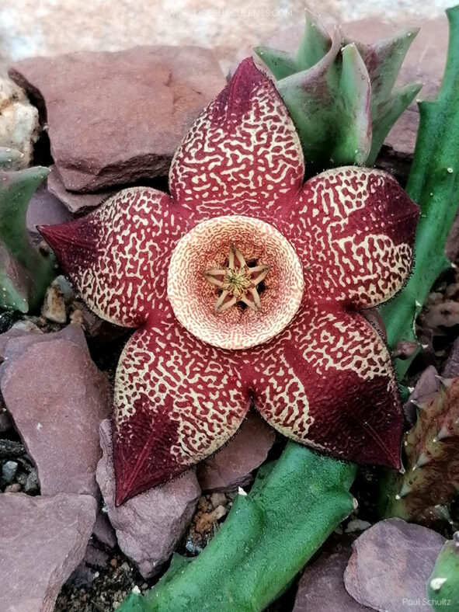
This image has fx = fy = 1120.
depth to the reddish brown rock at pixel (118,109) (centimeters): 20
measured depth of the speckled flower disc at pixel (280,238) (centimeters): 17
gripper opening for the reddish brown rock at pixel (118,109) (centimeters): 3
the speckled flower disc at pixel (280,238) span across (centimeters): 6
